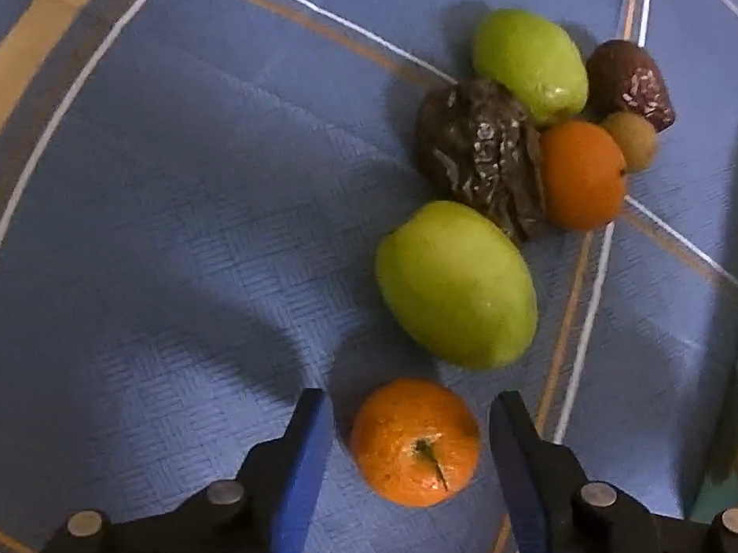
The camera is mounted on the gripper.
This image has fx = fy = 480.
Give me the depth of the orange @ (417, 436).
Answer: Around 4.7in.
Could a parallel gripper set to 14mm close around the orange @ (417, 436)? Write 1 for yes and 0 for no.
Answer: 0
